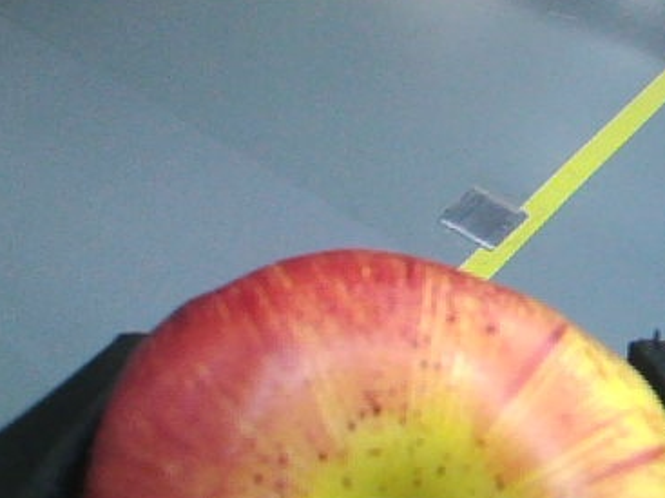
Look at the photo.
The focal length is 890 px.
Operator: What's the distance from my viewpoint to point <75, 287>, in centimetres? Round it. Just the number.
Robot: 155
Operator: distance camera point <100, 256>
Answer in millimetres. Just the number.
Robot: 1598
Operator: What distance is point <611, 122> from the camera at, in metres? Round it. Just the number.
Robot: 1.78
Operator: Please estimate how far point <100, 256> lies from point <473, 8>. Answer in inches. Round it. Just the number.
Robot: 42
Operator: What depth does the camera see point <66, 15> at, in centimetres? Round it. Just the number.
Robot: 215
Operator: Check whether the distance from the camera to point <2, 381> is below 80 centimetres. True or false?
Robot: false
